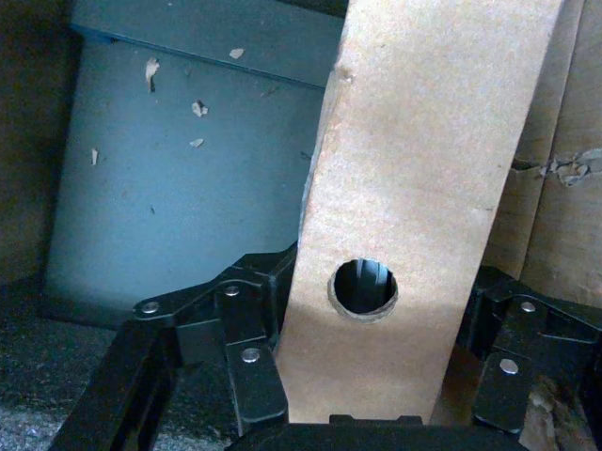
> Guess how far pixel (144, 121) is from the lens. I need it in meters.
0.232m
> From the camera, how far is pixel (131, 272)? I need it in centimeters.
24.6cm
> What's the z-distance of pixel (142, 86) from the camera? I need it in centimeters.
23.1cm
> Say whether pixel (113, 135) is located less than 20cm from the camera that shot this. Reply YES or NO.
NO
